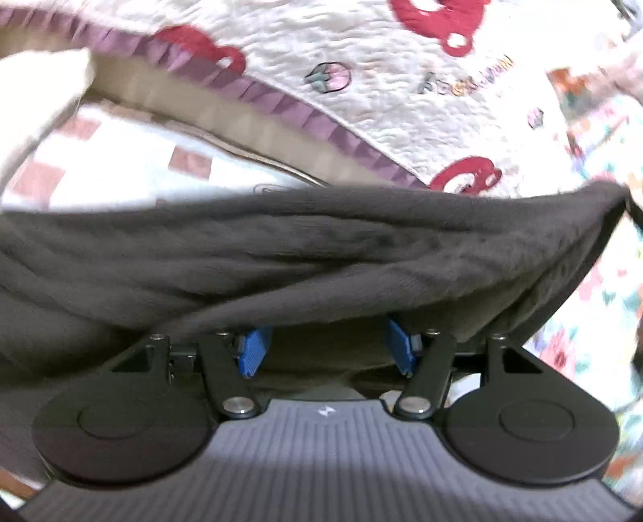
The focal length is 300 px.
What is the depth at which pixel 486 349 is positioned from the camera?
0.086 m

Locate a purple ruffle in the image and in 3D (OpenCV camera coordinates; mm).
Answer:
(281, 100), at (-79, -258, 453)

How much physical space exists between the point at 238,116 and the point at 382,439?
522mm

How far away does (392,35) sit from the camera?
38.7cm

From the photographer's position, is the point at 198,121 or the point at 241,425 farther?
the point at 198,121

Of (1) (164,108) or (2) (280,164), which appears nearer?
(1) (164,108)

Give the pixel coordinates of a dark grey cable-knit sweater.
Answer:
(305, 257)

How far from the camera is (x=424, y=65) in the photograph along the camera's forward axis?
431mm

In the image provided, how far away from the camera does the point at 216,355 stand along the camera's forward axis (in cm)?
8.3

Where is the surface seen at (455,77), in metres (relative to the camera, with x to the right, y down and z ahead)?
(0.237, -0.326, 0.450)

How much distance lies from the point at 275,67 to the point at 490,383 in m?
0.493

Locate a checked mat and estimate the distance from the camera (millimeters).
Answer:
[101,172], 308 millimeters

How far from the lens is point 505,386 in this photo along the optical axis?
0.060m

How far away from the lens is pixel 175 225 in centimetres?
11.9

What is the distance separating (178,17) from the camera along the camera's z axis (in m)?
0.301

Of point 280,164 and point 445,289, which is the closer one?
point 445,289

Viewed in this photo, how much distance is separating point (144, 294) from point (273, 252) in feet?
0.203

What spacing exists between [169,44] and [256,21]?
14.0 centimetres

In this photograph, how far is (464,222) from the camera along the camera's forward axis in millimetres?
131

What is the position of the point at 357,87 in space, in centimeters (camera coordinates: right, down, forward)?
(5.1, -28.3, 45.4)
